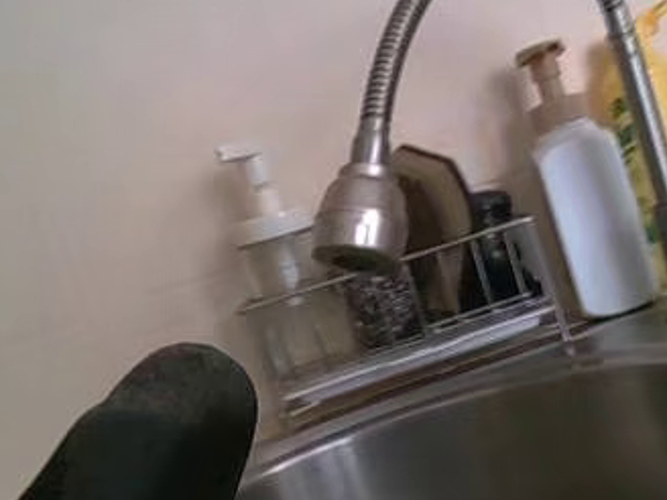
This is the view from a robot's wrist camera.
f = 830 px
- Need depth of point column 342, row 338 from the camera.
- 553 mm
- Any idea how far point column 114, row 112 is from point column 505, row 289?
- 292 mm
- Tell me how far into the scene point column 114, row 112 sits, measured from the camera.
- 588 mm
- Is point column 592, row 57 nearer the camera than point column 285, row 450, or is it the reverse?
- point column 285, row 450
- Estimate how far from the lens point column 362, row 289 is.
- 529 mm
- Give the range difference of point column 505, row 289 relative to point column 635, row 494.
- 81 mm
